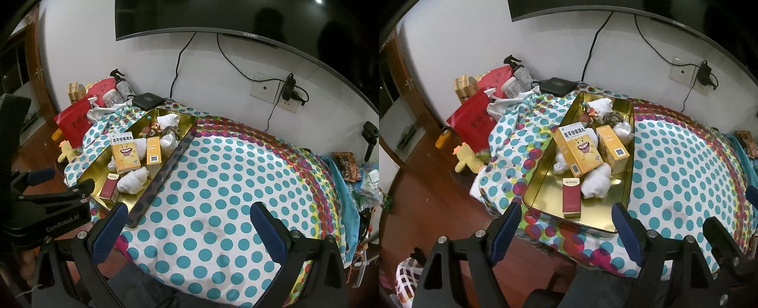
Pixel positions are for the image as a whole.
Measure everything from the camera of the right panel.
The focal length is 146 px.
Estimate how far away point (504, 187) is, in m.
0.284
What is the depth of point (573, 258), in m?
0.211
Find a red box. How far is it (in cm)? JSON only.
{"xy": [571, 198], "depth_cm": 22.6}
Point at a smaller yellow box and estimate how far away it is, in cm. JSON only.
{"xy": [612, 148], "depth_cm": 25.0}
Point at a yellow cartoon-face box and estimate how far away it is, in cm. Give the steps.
Location: (579, 151)
Opposite edges: (565, 126), (589, 170)
Apparent size = √((589 - 565)² + (170 - 126)²) = 50 px
Real size ≈ 8.5 cm
Depth = focal length × real size / apparent size = 146 × 8.5 / 50 = 24.8 cm
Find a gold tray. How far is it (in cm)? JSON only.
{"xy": [627, 189], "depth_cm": 21.4}
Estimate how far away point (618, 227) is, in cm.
9.7
